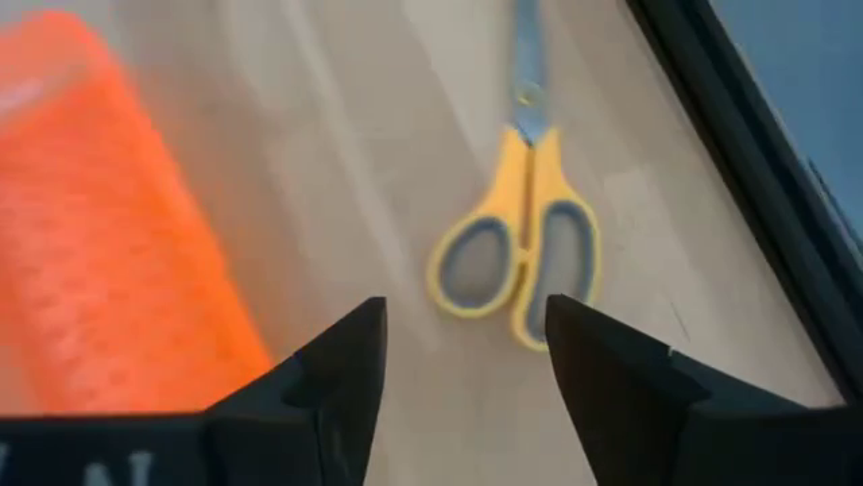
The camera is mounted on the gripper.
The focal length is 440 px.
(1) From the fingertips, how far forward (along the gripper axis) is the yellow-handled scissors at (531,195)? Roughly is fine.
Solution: Approximately 10 centimetres
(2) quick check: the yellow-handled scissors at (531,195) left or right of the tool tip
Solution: Right
